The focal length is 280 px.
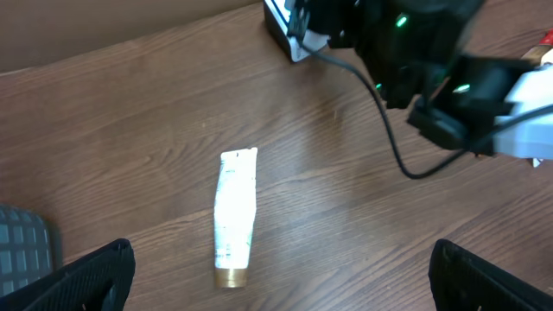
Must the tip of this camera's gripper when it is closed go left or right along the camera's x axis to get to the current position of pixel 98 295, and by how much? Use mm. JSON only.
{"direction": "left", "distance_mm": 50}

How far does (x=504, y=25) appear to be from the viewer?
575mm

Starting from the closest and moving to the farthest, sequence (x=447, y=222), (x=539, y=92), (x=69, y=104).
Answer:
(x=539, y=92) → (x=447, y=222) → (x=69, y=104)

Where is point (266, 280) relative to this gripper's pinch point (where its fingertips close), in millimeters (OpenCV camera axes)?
(-16, 162, 347)

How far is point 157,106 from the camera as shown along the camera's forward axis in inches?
20.80

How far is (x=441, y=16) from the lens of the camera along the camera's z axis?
0.210 m

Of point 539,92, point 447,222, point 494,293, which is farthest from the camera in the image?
point 447,222

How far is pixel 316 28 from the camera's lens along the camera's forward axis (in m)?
0.333

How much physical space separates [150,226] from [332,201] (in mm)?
307

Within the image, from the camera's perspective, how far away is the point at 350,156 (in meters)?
0.498

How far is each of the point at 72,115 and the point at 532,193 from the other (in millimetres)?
840

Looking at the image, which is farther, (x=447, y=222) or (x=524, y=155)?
(x=447, y=222)

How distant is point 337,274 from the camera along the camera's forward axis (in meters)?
0.444

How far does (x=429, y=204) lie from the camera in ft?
1.552

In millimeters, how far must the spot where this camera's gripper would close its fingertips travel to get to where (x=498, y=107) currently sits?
233

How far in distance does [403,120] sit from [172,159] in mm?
427

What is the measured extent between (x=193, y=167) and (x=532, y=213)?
584 millimetres

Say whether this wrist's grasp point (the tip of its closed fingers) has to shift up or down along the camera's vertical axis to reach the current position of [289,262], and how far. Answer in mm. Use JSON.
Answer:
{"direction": "down", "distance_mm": 136}

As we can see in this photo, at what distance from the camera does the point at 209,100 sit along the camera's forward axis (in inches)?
20.90

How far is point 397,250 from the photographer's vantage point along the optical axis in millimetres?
453

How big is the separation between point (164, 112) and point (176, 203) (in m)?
0.174

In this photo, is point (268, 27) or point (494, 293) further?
point (268, 27)

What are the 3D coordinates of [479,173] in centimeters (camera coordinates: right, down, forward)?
(35.5, 2.9, 48.8)

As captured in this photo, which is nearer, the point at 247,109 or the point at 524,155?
the point at 524,155

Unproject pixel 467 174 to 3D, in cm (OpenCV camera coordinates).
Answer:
(33.1, 3.2, 48.7)

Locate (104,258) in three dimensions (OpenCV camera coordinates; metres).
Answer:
(-0.050, 0.029, 0.079)

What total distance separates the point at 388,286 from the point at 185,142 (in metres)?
0.417
